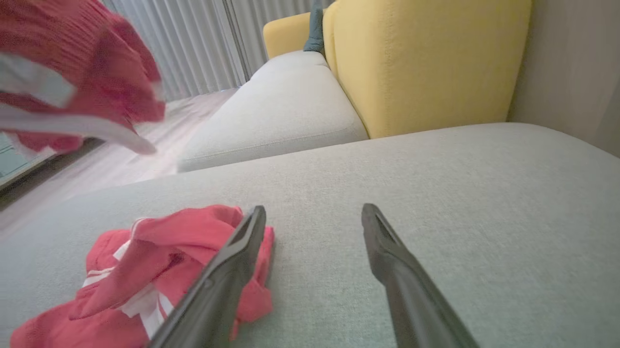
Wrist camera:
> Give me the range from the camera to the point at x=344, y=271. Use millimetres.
225
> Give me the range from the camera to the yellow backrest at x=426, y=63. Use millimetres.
477
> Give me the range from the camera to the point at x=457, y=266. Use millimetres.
209
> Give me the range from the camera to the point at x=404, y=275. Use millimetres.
73
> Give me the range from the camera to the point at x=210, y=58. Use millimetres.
3387
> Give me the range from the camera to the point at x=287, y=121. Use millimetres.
687
